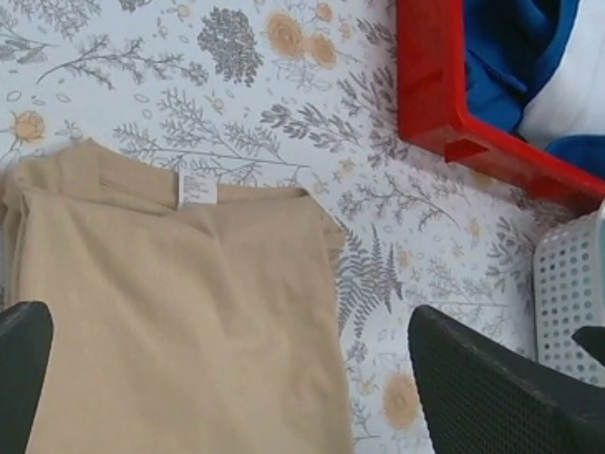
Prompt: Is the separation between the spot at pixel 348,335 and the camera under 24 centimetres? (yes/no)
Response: no

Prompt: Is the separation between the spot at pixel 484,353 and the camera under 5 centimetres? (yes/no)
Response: no

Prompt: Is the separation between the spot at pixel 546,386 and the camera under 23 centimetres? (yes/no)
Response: yes

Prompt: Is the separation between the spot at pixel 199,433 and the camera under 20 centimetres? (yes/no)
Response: no

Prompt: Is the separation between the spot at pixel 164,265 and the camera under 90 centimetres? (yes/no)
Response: yes

